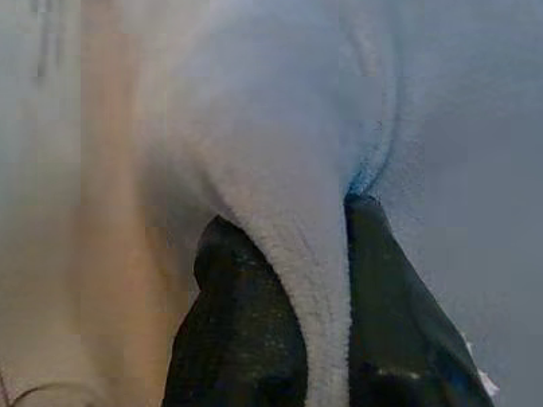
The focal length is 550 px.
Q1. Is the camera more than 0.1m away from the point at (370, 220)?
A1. no

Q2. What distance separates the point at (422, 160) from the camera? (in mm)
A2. 104

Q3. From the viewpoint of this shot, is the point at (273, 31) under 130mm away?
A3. yes

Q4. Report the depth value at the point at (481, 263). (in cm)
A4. 10.1

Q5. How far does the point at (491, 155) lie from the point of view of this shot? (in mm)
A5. 109

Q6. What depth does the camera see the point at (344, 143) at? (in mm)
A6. 89

